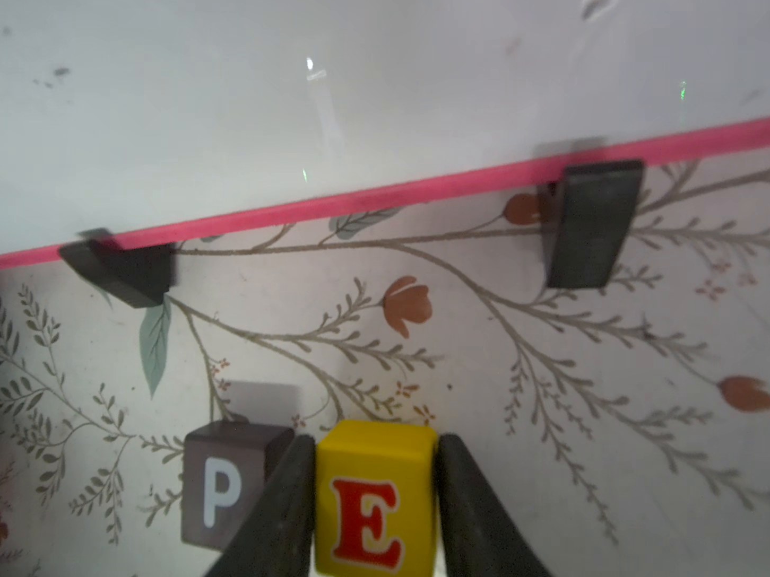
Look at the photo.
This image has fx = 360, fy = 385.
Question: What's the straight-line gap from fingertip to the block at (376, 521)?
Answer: about 1.4 centimeters

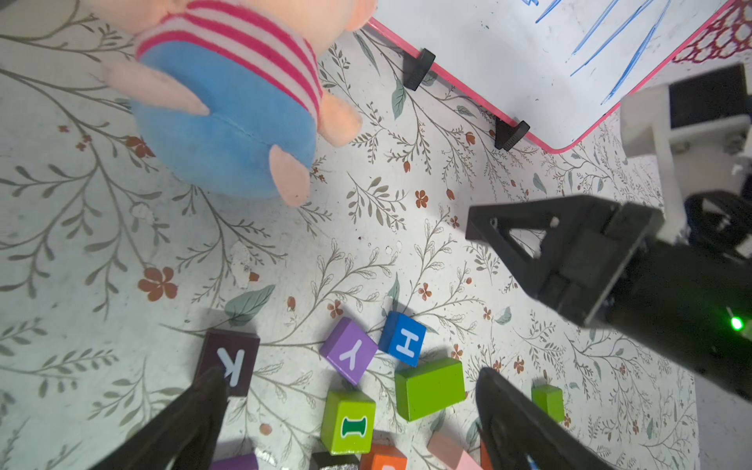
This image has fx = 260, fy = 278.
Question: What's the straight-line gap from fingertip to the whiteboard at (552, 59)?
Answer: about 32.3 centimeters

